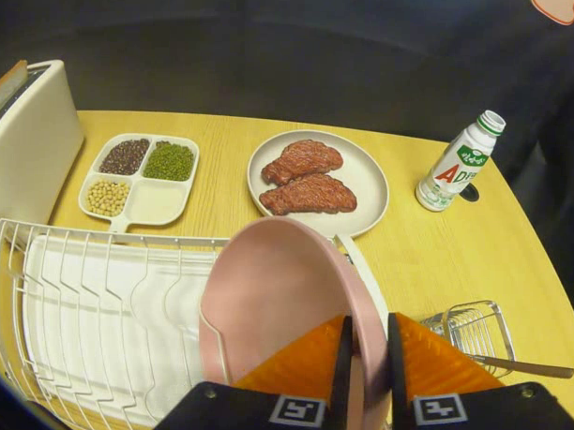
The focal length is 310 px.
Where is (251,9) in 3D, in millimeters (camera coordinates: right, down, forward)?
(-77, -329, 347)

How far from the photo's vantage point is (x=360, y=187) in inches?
17.38

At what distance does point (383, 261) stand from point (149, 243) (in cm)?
29.0

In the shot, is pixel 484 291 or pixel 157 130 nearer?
pixel 484 291

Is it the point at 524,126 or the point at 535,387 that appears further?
the point at 524,126

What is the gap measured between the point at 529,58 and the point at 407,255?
51.6 cm

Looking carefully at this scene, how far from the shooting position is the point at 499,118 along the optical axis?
0.306 meters

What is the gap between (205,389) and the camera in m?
0.077

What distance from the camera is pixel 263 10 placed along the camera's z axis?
1.147ft

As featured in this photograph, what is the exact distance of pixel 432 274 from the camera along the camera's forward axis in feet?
1.226

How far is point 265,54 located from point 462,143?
33.2 cm

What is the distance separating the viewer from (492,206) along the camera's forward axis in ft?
1.575

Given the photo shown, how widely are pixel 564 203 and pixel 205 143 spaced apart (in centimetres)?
87.5

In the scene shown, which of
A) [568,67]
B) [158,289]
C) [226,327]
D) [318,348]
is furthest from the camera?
[568,67]

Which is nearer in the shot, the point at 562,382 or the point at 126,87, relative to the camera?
the point at 562,382

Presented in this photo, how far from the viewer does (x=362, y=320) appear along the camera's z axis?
112 millimetres

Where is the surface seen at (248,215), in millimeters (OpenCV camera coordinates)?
(-51, 2, 395)

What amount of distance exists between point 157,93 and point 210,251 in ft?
1.098

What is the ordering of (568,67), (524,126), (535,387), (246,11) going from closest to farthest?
(535,387)
(246,11)
(568,67)
(524,126)

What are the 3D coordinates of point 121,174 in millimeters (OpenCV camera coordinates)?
(-237, -57, 382)

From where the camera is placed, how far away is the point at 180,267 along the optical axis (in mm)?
321

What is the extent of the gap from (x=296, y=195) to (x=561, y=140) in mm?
750

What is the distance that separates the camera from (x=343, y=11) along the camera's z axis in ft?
1.144
